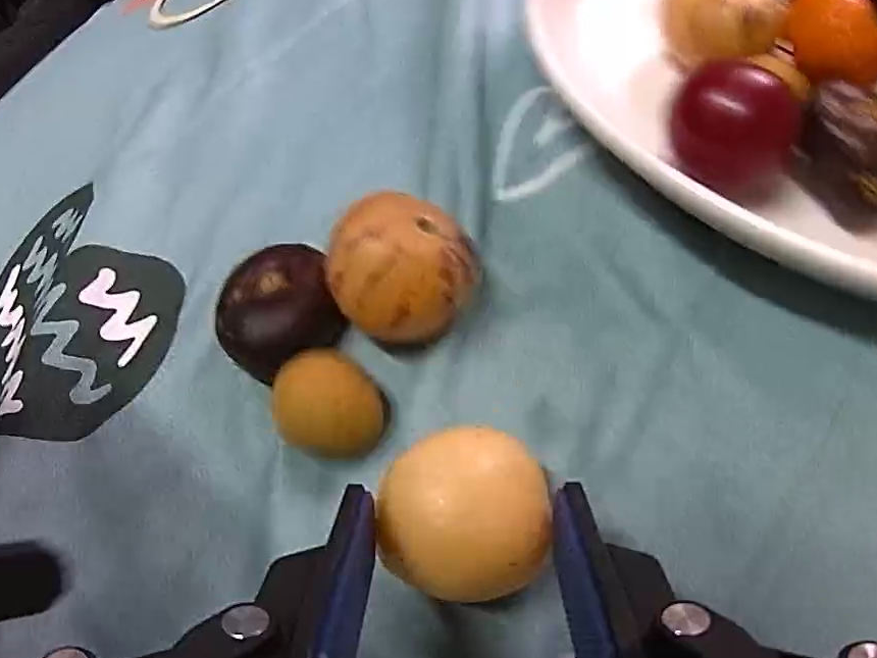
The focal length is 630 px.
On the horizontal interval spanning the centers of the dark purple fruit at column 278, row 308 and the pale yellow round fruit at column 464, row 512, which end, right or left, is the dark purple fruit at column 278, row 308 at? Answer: left
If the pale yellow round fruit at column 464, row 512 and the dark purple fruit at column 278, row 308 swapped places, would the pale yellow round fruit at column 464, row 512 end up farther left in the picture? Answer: yes
